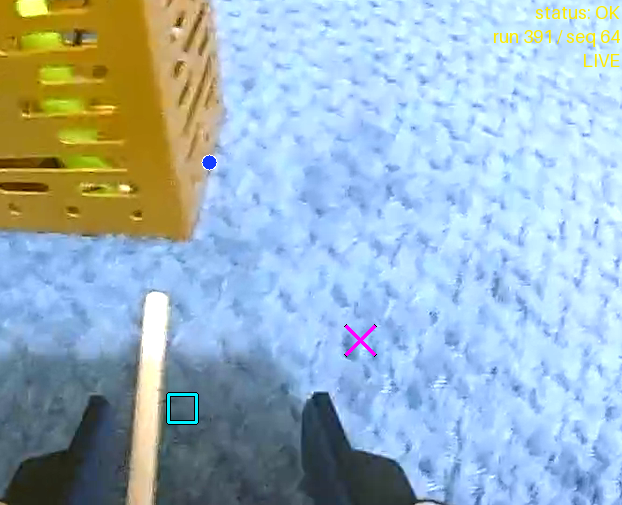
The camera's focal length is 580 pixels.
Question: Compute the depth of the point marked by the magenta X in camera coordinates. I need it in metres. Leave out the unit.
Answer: 0.161

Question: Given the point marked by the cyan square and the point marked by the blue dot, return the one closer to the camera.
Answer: point marked by the cyan square

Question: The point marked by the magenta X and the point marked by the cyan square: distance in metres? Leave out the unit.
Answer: 0.053

